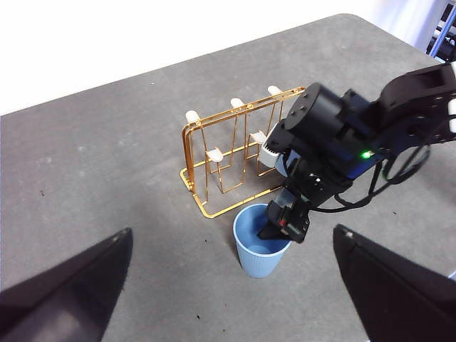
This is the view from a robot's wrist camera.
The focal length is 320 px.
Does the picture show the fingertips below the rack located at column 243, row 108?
yes
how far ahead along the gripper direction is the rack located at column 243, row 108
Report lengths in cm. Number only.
40.5
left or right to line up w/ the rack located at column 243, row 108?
right
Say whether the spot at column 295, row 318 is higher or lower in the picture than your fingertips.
lower
